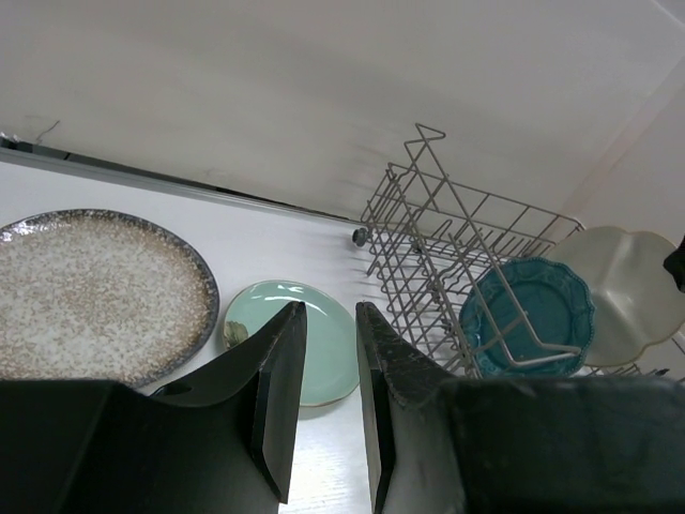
Input: Suppose the speckled beige plate near [108, 297] gets flicked horizontally so it crosses the whole picture before leaving. Does it go right or left?
Output: Right.
Input: Suppose the image is cut down the middle and the two halves trade places. Would the part of the speckled beige plate near [108, 297] then sit in the left-hand half?
Output: No.
